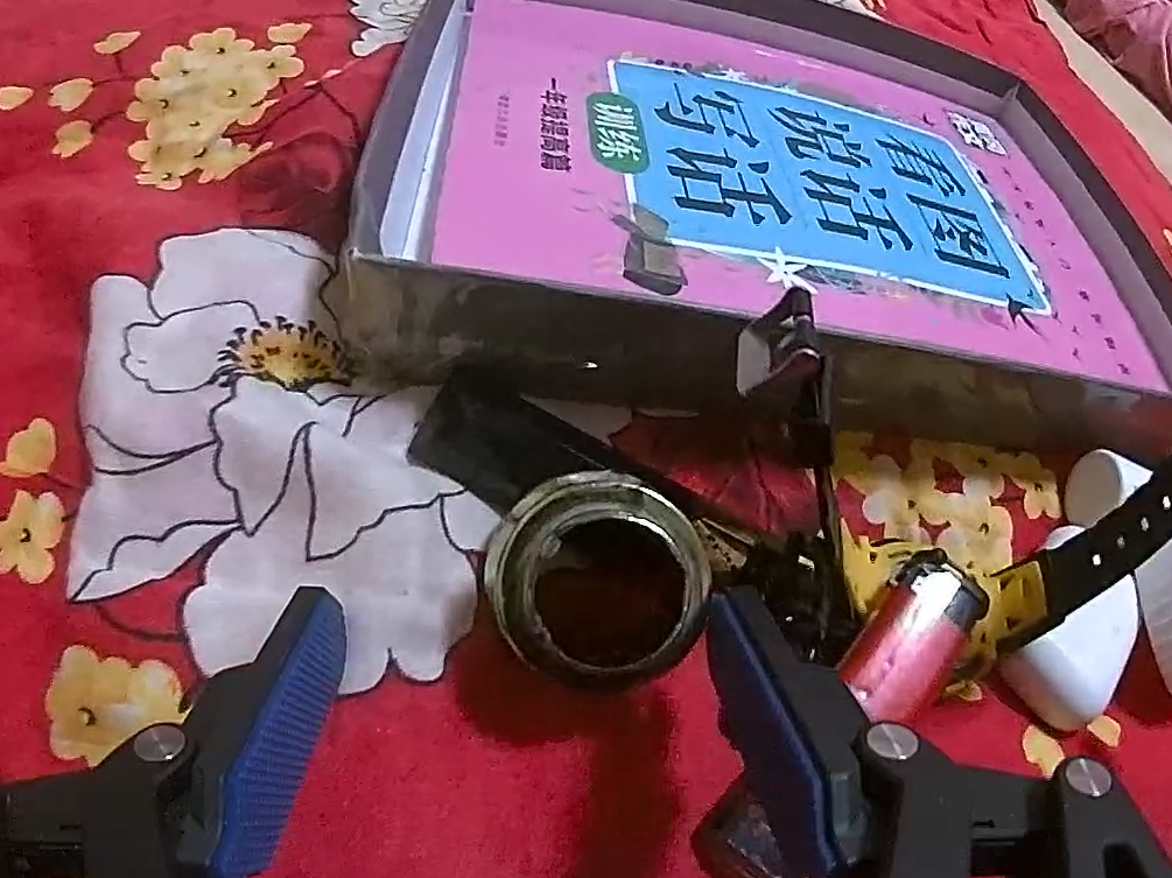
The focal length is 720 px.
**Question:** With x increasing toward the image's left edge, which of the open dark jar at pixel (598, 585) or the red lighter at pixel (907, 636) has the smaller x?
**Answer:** The red lighter.

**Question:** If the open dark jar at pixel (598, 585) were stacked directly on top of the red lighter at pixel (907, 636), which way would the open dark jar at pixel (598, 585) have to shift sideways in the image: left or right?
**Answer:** Right.

